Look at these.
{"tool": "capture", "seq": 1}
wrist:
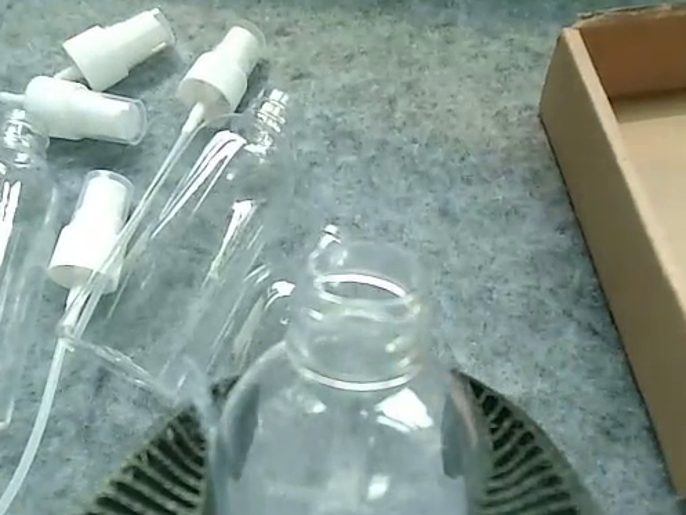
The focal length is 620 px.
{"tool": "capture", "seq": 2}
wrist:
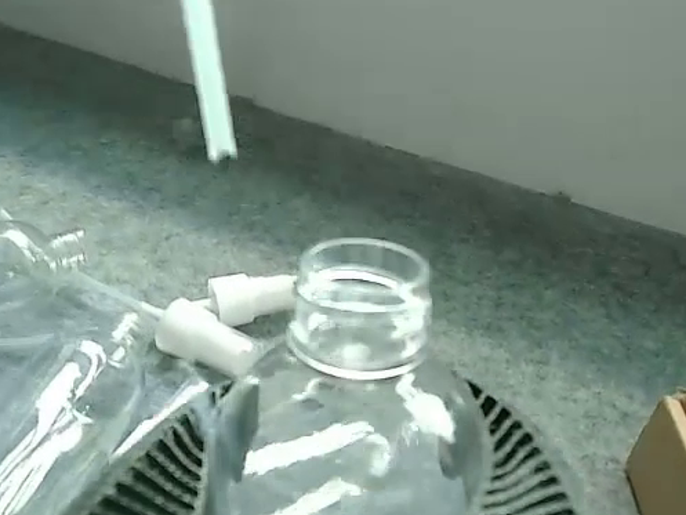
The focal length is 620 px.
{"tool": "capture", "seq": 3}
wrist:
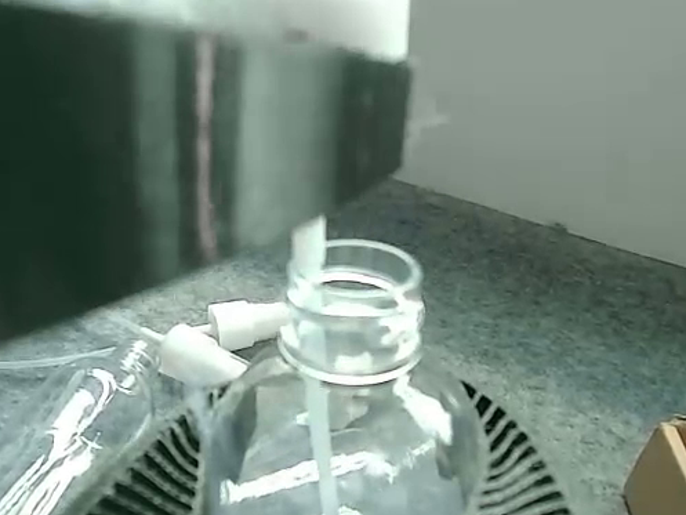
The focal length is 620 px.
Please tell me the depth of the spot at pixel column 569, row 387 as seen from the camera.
~30.7cm
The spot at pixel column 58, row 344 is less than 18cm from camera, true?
no
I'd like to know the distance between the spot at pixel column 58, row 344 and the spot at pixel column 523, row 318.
~23.9cm
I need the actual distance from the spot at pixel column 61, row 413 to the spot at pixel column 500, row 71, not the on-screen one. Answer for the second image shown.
~32.8cm
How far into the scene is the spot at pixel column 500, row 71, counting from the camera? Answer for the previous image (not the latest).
~41.1cm
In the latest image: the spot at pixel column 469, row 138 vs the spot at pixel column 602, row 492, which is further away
the spot at pixel column 469, row 138
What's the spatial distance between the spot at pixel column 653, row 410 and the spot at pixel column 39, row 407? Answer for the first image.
~19.5cm
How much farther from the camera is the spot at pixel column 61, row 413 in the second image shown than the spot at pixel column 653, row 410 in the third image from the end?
4.6cm
